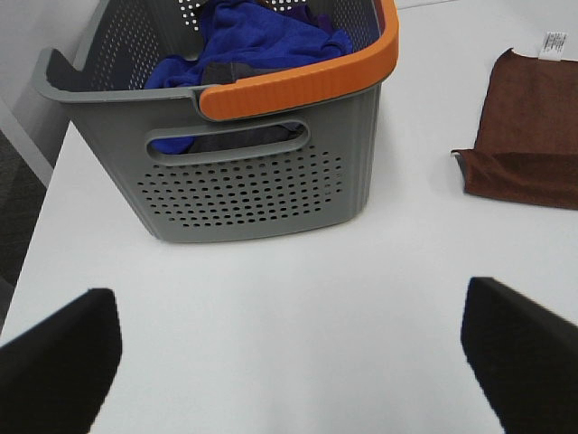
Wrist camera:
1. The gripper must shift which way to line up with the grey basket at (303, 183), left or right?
right
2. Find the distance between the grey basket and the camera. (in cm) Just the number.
37.8
